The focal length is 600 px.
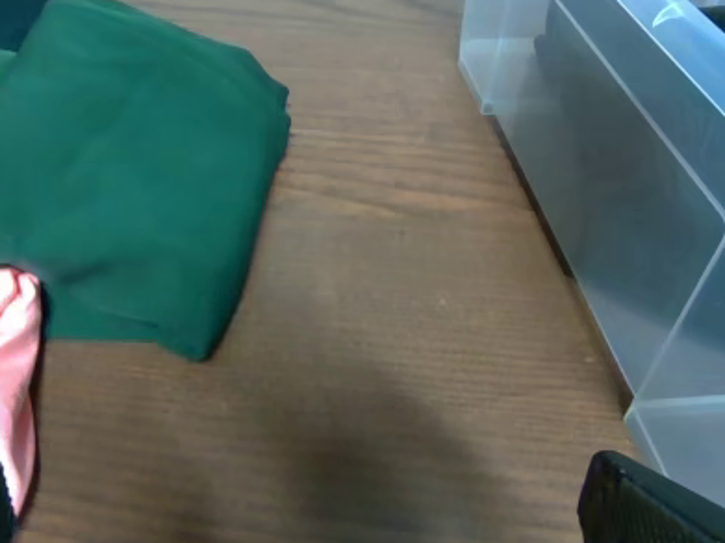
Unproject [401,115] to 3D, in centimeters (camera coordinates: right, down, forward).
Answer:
(2.2, -9.5, 37.5)

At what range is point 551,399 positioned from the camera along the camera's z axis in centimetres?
25.4

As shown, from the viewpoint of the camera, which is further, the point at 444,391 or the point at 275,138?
the point at 275,138

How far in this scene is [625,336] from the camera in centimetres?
25.1

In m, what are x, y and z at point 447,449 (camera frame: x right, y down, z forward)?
(0.031, 0.068, 0.235)

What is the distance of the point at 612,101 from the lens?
0.734ft

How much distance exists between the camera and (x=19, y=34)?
0.346 metres

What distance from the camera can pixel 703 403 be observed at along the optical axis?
203 mm

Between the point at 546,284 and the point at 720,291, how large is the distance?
11.3 cm

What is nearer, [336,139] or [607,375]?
[607,375]

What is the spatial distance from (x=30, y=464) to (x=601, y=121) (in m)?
0.245

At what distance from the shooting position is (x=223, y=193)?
0.258 metres

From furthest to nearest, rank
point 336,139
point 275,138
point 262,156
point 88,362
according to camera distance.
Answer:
1. point 336,139
2. point 275,138
3. point 262,156
4. point 88,362

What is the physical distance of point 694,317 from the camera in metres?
0.198

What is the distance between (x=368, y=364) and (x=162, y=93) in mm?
150

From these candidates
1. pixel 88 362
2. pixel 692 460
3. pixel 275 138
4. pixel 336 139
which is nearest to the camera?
pixel 692 460

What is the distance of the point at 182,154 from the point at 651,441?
217 mm

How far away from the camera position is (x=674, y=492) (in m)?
0.083

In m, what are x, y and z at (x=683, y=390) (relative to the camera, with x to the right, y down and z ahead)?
(0.104, 0.039, 0.213)

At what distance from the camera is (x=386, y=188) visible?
1.086ft

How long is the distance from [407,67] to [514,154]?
0.353 feet

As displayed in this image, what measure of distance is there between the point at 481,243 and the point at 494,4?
13.0cm

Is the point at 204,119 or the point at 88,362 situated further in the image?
the point at 204,119
